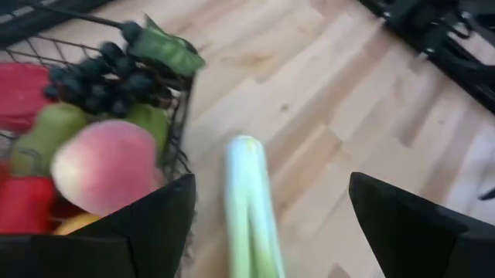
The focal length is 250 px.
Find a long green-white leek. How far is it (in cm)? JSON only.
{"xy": [251, 224], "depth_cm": 27.6}
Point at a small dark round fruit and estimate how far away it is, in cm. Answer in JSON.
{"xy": [131, 30], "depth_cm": 20.2}
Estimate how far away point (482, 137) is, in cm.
46.0
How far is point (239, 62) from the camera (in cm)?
39.7
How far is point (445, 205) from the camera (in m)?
0.386
